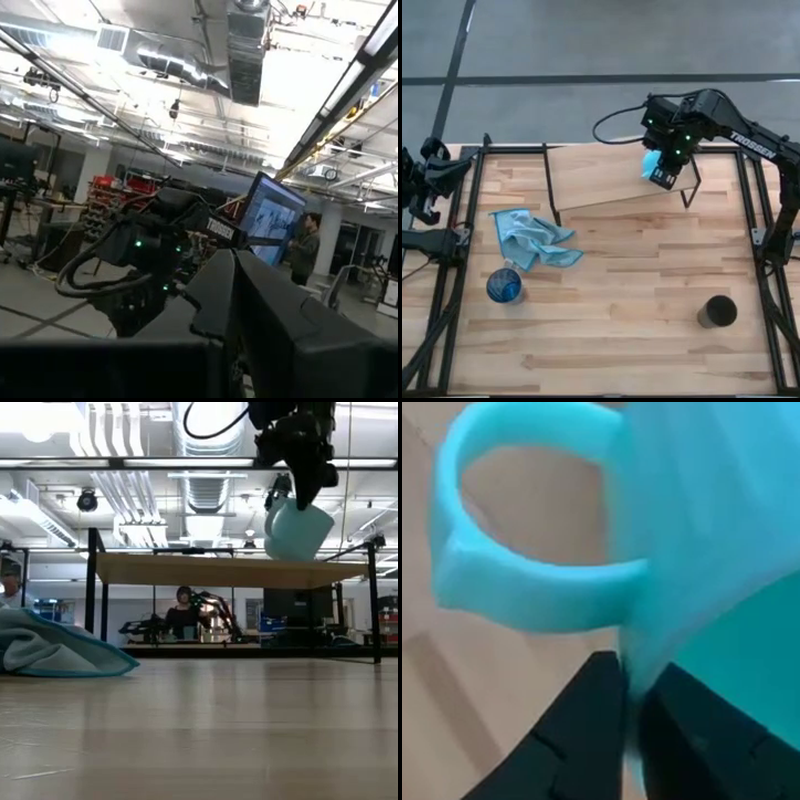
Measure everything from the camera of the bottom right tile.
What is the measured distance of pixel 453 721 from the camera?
1.193ft

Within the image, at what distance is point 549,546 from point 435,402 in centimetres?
9.6

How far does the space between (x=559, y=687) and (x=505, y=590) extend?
260mm

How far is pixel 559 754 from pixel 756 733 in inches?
0.96

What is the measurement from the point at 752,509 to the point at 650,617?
0.85 inches

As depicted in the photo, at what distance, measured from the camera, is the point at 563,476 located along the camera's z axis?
332 mm

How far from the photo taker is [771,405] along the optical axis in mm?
102

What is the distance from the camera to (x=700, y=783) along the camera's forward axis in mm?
73

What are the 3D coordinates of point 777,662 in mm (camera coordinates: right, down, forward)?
(40, 14, 145)

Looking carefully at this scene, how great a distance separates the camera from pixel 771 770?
0.069 m

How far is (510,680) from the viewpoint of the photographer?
35.8 cm

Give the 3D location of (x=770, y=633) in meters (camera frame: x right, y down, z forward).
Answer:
(0.039, 0.007, 0.146)

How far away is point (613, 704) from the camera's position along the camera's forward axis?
0.085 metres

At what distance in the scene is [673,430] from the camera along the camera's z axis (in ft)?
0.370

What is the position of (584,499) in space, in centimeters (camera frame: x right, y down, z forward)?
(-0.9, -5.4, 33.5)

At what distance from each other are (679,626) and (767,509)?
0.021 m

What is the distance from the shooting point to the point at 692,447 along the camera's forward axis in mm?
107

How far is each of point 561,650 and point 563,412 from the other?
0.767ft
